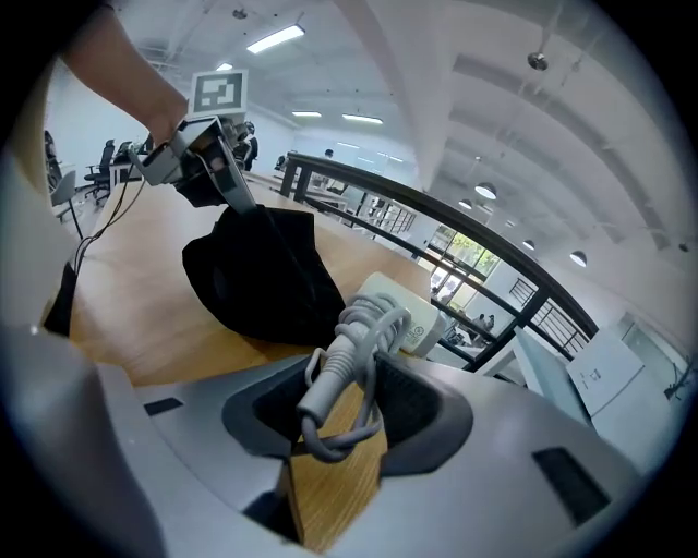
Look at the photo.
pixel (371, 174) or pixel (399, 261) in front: Pixel (399, 261)
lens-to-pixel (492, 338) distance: 66cm
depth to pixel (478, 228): 56cm
